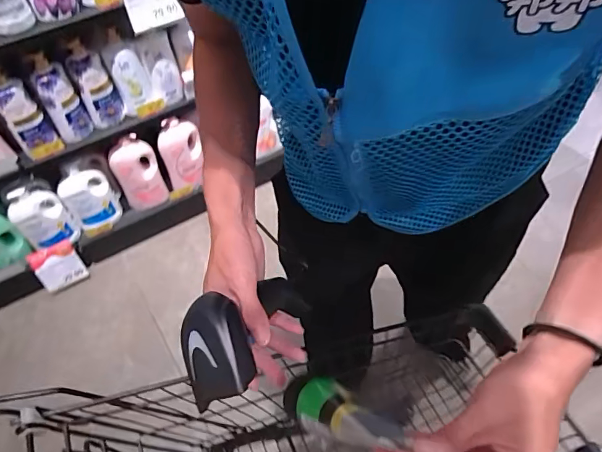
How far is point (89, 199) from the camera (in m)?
1.457
